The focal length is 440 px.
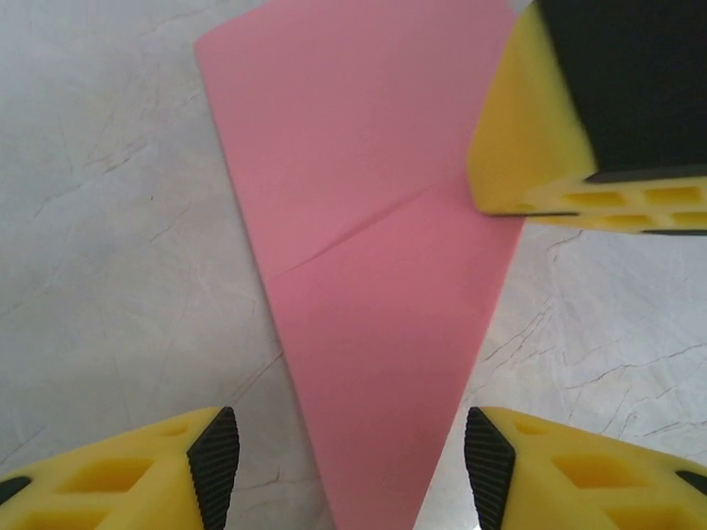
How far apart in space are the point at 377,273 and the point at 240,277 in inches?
1.74

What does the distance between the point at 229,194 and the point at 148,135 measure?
34 mm

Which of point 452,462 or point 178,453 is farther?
point 452,462

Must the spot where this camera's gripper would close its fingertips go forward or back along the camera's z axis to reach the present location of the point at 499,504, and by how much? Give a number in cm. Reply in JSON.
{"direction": "back", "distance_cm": 1.7}

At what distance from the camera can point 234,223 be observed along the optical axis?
0.141 m

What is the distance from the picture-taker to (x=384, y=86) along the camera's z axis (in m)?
0.169

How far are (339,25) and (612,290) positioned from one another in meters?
0.152

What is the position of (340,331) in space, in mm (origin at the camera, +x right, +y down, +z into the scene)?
(-2, 20, 136)

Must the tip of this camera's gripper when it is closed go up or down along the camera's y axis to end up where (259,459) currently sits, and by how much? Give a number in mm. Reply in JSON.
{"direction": "down", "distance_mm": 19}

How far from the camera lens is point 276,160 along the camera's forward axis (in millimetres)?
151

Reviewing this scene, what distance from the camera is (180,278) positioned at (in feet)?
0.431

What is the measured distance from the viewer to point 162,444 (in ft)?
0.237

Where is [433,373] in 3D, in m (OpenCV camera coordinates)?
(0.027, 0.033, 0.134)

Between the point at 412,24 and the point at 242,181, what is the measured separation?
99 mm

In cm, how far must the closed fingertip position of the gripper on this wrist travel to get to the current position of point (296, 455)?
3.9

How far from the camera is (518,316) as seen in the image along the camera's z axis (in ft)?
0.510

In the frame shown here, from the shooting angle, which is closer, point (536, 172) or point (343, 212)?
point (536, 172)

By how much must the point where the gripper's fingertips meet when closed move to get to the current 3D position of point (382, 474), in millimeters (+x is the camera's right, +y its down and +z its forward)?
(9, 25, 32)

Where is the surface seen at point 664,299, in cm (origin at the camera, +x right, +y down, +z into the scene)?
(12.9, 1.4, 17.5)

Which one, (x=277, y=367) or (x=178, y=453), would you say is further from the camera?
(x=277, y=367)

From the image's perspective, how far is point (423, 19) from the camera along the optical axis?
0.177m

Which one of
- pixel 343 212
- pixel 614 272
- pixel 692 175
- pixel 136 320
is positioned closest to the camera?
pixel 692 175

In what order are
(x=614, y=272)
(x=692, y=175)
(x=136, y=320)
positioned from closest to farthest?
1. (x=692, y=175)
2. (x=136, y=320)
3. (x=614, y=272)

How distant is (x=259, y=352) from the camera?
0.130 metres

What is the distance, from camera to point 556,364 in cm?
15.3

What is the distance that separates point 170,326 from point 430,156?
0.357 feet

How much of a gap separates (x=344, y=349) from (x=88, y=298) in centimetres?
7.6
